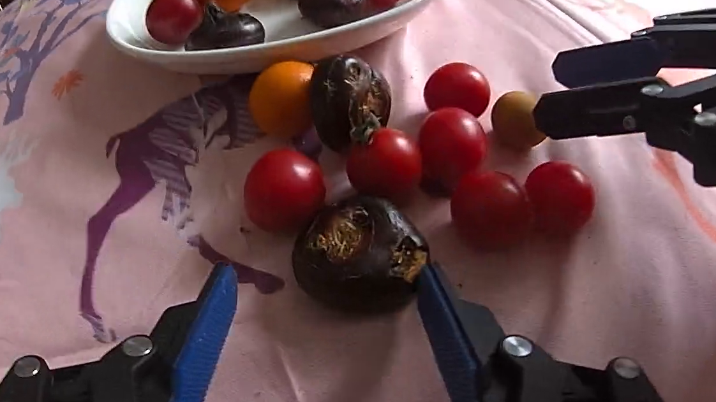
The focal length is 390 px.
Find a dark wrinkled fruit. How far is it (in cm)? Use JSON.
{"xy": [360, 256], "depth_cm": 12.3}
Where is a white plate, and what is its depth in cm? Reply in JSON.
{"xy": [126, 20], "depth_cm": 24.1}
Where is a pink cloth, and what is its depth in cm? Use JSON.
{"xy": [66, 199], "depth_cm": 18.4}
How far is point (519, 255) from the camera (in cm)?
13.3
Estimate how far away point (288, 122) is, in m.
0.168
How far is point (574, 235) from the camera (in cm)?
13.3
